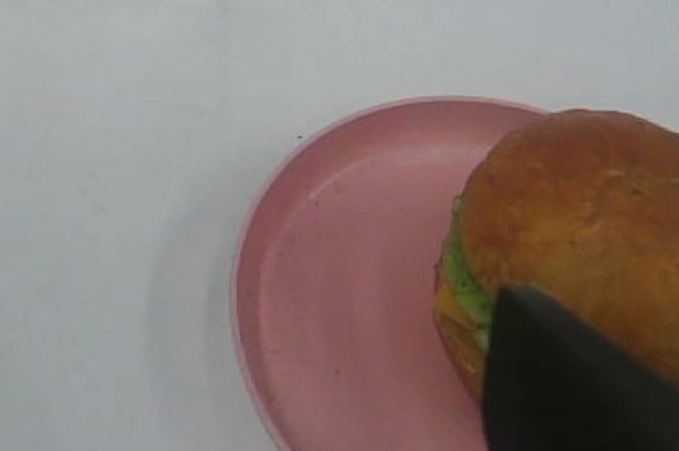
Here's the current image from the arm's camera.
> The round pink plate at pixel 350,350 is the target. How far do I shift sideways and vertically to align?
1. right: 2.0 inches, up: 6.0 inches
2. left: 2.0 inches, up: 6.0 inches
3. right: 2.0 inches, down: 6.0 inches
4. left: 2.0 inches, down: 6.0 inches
3
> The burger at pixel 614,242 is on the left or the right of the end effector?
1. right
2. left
1
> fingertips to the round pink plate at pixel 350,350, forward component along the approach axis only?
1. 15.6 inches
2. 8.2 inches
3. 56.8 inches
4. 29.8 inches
2
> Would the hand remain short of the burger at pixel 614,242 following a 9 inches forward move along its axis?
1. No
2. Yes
1
